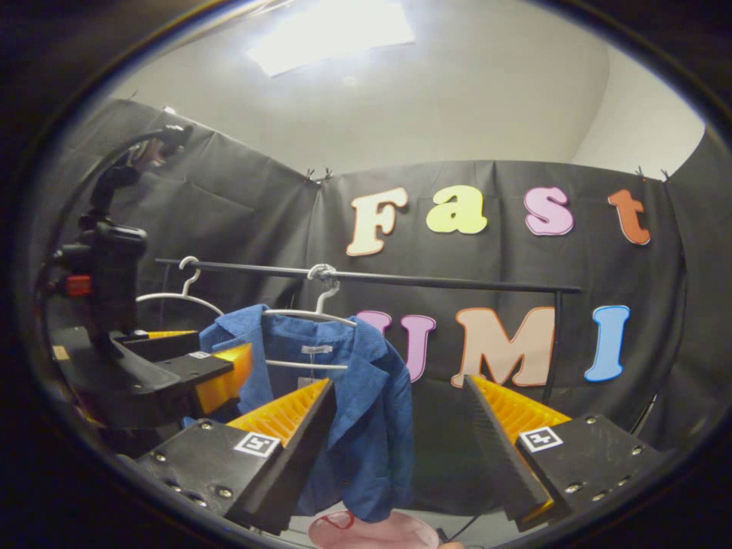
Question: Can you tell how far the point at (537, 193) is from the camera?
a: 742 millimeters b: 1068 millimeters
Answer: a

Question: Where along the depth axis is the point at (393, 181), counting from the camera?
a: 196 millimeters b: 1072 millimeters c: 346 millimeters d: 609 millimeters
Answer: b

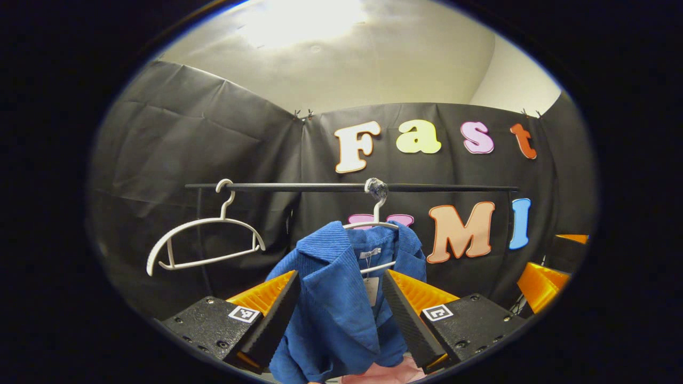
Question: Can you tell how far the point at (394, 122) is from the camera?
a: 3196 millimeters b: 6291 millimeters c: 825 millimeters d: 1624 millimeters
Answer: c

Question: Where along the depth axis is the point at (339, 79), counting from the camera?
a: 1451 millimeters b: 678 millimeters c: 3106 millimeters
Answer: a

